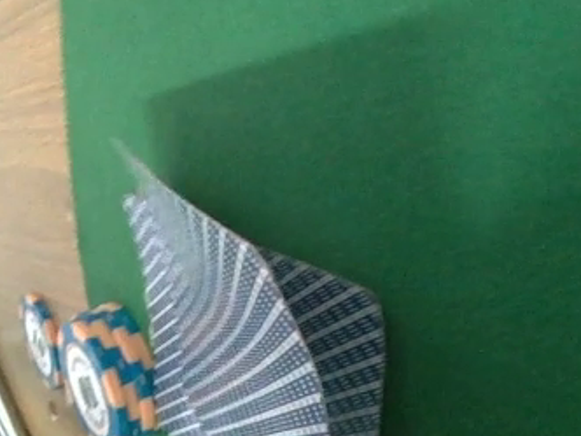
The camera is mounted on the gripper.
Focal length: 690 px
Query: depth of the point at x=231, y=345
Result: It's about 12.6 centimetres away.
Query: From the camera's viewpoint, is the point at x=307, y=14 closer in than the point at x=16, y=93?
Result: Yes.
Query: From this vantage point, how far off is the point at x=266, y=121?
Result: Maybe 11.5 centimetres.
